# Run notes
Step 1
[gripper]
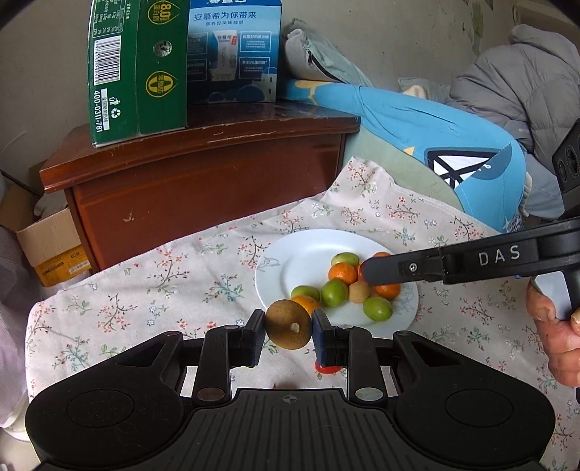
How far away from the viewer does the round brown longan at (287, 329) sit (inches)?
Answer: Estimated at 5.6 in.
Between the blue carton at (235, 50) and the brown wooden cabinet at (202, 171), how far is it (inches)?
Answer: Somewhere around 12.8 in.
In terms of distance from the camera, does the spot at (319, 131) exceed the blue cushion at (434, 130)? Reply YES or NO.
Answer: YES
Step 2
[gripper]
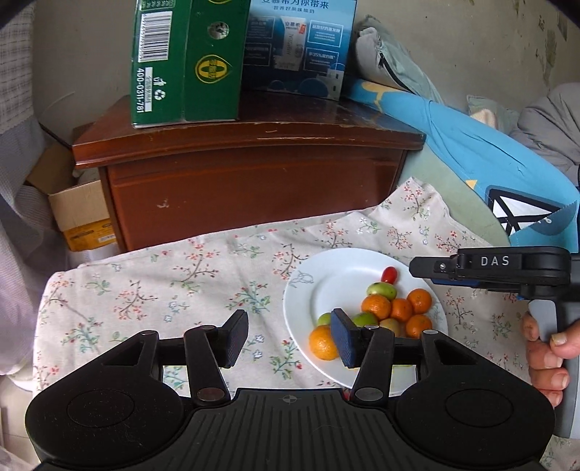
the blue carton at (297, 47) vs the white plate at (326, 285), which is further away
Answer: That's the blue carton.
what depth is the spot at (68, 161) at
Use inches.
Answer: The depth is 17.5 in.
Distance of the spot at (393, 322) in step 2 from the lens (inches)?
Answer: The spot at (393, 322) in step 2 sits about 10.5 in away.
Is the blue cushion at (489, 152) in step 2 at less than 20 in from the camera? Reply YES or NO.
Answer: YES
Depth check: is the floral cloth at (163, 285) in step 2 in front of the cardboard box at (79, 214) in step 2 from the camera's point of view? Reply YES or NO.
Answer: YES
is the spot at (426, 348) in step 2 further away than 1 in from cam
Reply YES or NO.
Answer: YES
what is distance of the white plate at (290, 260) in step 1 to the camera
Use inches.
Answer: It's 14.0 in away.
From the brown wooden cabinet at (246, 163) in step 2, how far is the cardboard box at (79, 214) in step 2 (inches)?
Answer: Just about 12.2 in.
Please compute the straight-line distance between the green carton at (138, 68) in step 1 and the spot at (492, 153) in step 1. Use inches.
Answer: Straight line: 17.5 in.
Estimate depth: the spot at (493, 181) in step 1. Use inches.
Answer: Depth: 11.3 in.
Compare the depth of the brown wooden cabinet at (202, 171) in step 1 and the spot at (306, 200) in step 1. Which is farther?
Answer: The spot at (306, 200) in step 1, by depth.
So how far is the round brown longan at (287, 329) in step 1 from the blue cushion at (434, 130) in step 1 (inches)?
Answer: ~14.3 in
